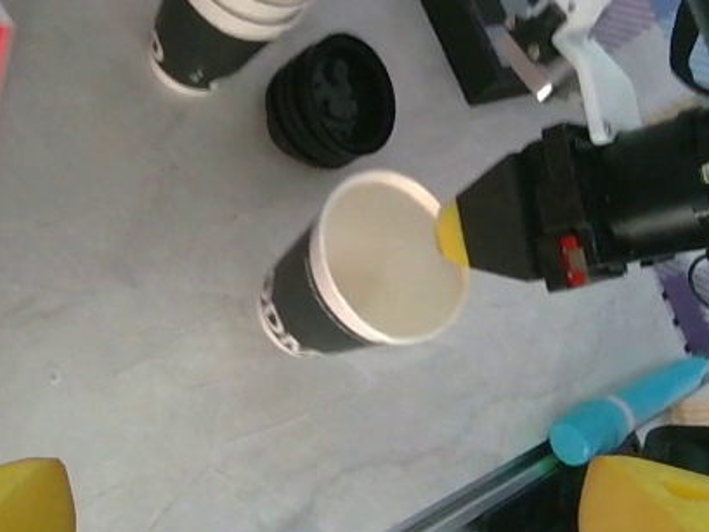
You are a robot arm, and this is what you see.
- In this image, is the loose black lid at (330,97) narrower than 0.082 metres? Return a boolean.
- false
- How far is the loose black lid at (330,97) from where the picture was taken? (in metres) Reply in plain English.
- In camera coordinates, the loose black lid at (330,97) has a depth of 0.499 metres.
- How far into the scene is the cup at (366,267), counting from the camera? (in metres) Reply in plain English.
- In this image, the depth of the cup at (366,267) is roughly 0.365 metres.
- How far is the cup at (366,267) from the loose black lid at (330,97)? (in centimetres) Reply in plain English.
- Between the cup at (366,267) and the loose black lid at (330,97), the distance is 17.9 centimetres.
